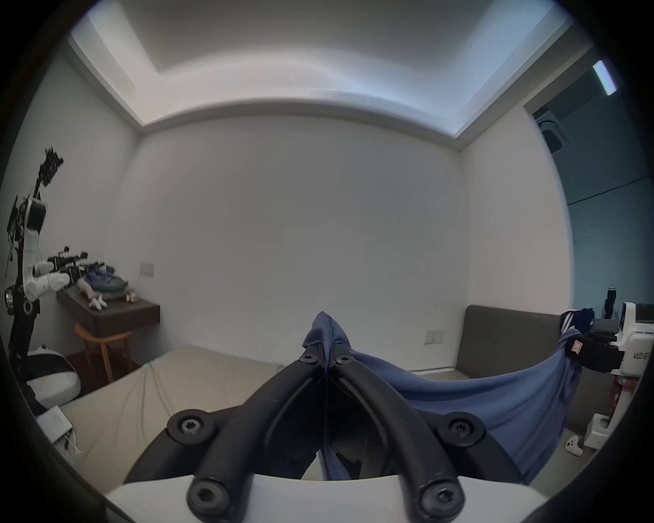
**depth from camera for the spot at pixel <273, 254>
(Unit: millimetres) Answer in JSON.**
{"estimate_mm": 1150}

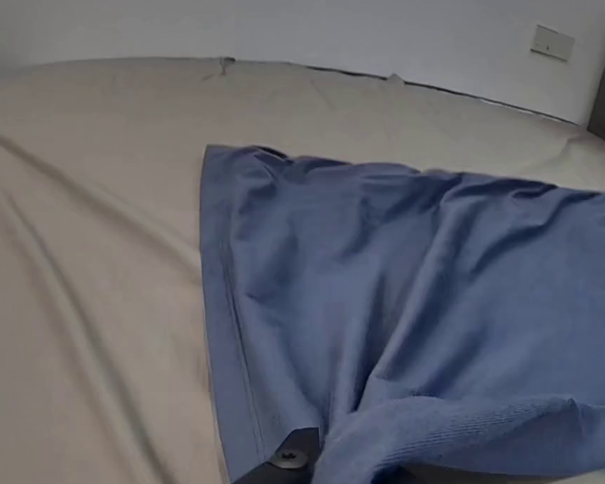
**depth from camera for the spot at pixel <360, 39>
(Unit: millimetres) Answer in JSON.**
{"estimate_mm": 1109}

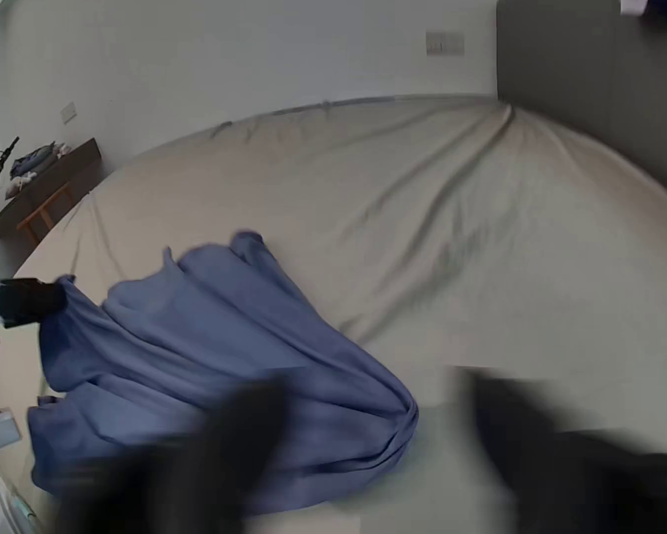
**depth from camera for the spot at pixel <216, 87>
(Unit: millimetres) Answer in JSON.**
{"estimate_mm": 1082}

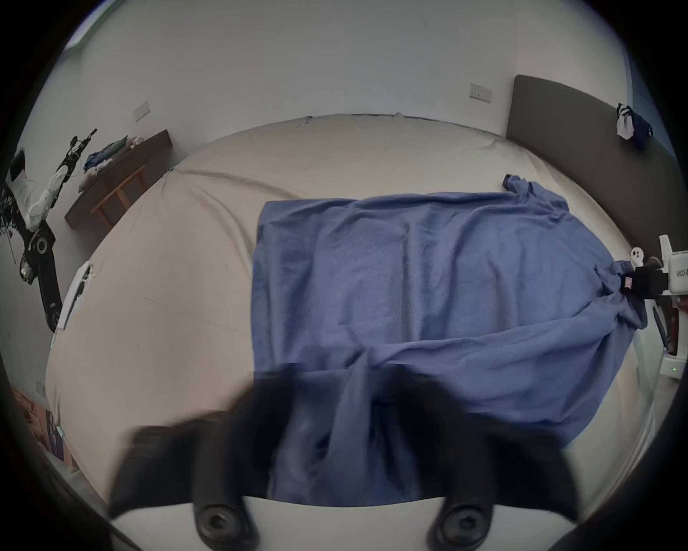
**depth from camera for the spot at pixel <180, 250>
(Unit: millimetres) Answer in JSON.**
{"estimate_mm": 247}

